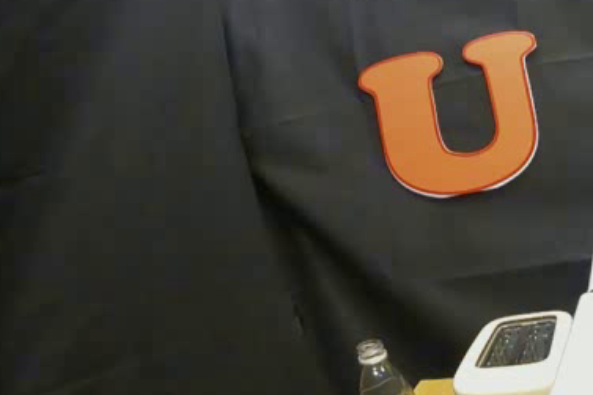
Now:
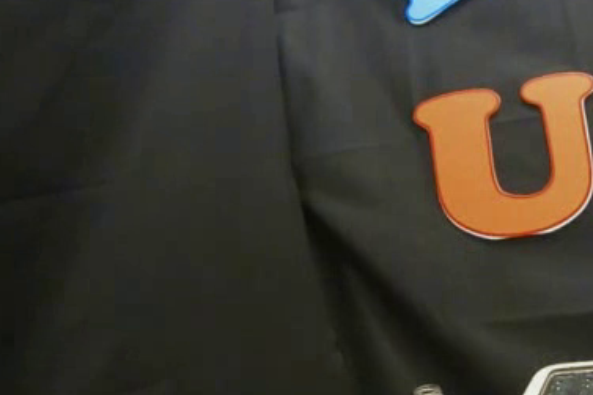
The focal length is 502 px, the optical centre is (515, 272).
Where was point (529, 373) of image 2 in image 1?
[477, 327]
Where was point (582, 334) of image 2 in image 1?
[533, 288]
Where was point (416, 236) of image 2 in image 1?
[365, 199]
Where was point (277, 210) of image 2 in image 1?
[229, 182]
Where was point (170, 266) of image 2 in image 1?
[128, 244]
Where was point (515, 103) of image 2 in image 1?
[457, 63]
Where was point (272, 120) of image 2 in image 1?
[221, 95]
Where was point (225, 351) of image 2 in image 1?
[185, 324]
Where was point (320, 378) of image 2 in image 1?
[280, 346]
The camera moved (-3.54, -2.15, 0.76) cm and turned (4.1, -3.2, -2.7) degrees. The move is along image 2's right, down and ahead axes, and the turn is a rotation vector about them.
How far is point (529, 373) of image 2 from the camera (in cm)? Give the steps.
Match in image 1: (477, 327)
Lens distortion: too large to triangulate
Depth ≈ 80.9 cm
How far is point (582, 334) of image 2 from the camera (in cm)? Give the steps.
Match in image 1: (533, 288)
Lens distortion: too large to triangulate
Depth ≈ 79.0 cm
